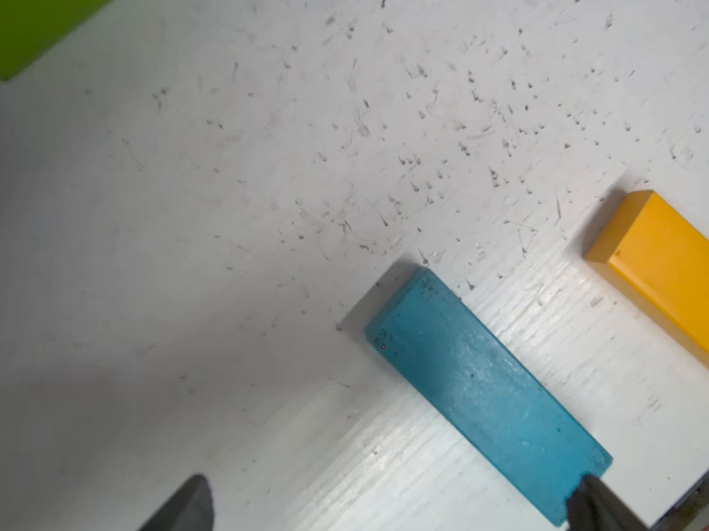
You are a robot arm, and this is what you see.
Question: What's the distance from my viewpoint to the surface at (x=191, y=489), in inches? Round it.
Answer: Around 4 inches.

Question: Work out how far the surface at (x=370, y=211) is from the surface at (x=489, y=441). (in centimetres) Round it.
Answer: 8 centimetres

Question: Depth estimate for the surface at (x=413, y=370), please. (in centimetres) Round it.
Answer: It's roughly 14 centimetres from the lens.

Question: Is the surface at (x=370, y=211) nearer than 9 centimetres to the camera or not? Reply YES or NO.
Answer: NO

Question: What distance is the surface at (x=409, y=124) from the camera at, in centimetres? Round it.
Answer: It's about 15 centimetres away.

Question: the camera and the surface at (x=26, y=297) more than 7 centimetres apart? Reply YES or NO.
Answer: YES

